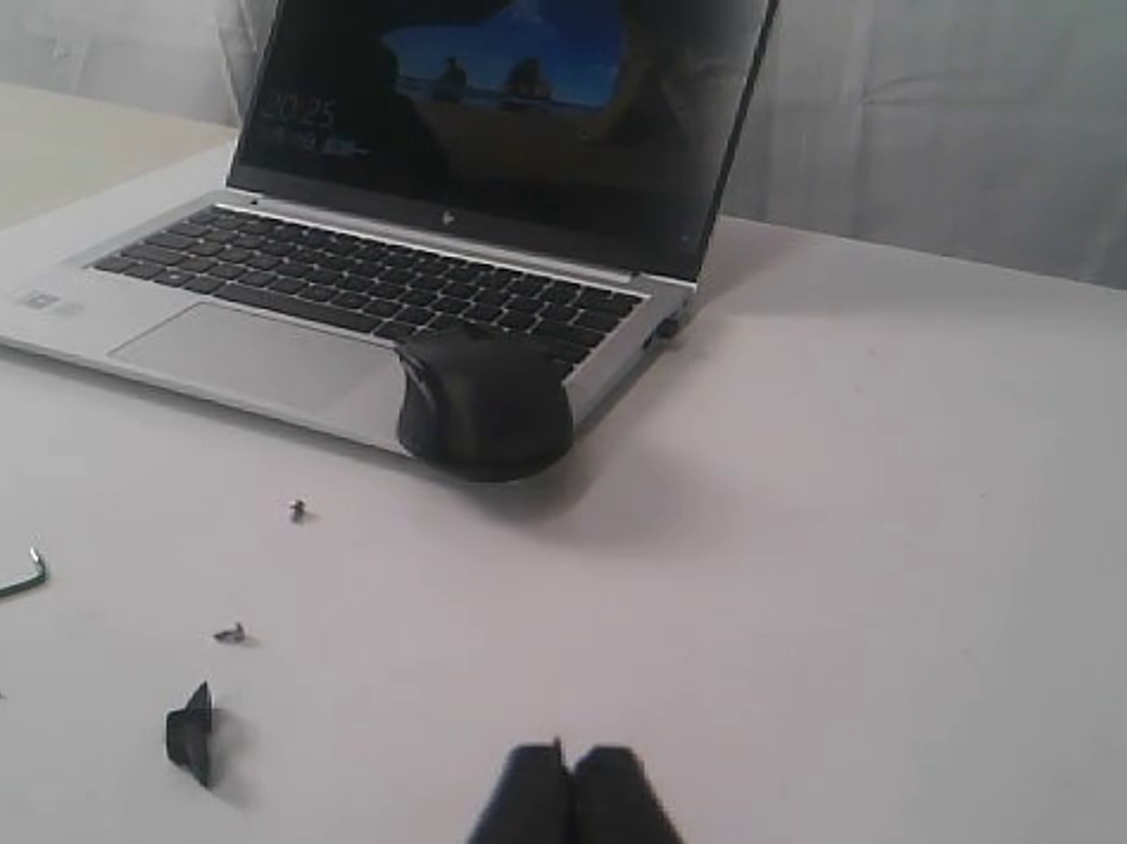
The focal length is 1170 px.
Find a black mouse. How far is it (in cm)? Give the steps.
Pixel: (483, 417)
Edges: (403, 404), (569, 404)
Span in pixels = 569 - 403 = 166 px
True span ≈ 6.5 cm
Distance from the camera = focal length · true span / span in pixels = 1170 · 6.5 / 166 = 45.8 cm
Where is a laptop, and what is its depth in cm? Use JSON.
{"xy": [490, 165], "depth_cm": 64.0}
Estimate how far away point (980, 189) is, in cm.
76.3
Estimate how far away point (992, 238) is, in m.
0.78
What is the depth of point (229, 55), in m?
0.95
